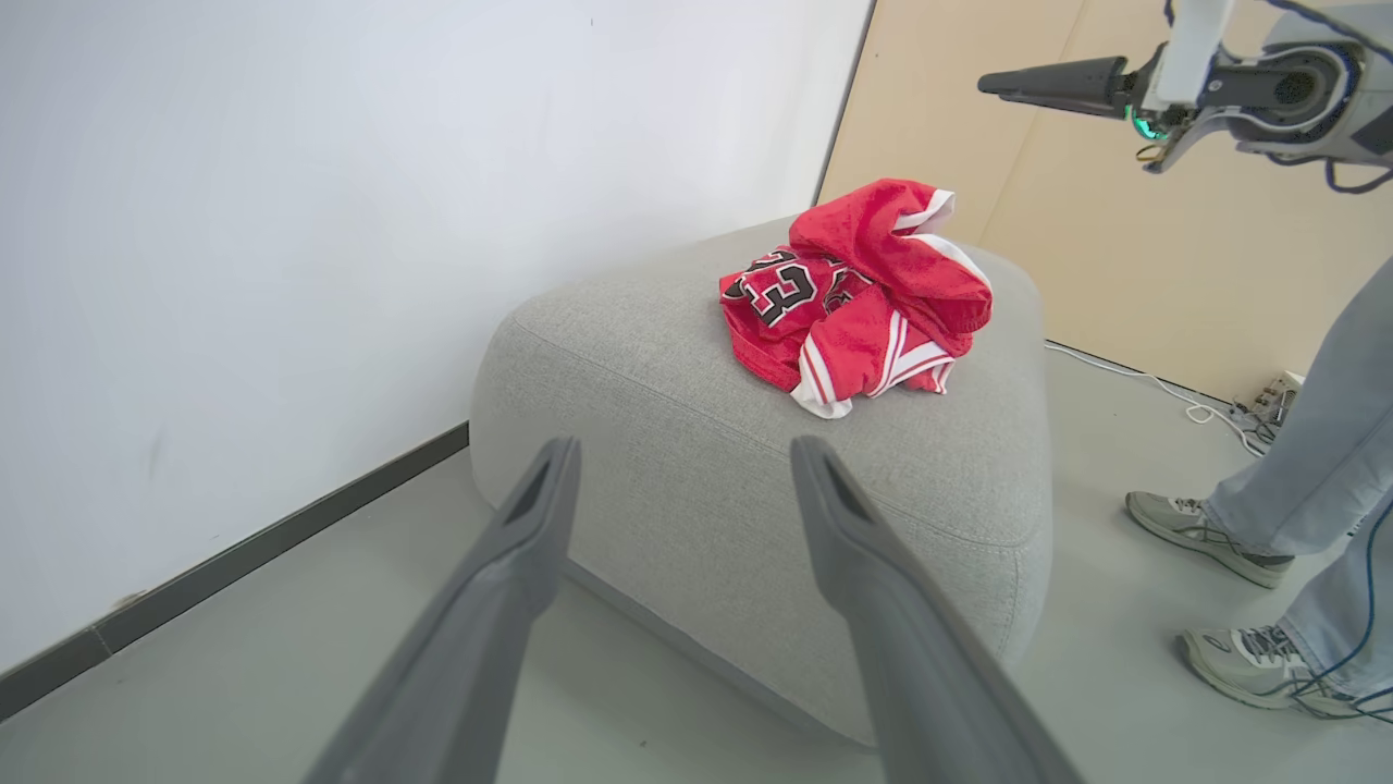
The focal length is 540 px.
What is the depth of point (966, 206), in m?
1.537
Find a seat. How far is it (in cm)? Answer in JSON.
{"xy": [675, 436], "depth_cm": 42.3}
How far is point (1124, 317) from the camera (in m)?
1.499
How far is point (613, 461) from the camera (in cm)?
44.9
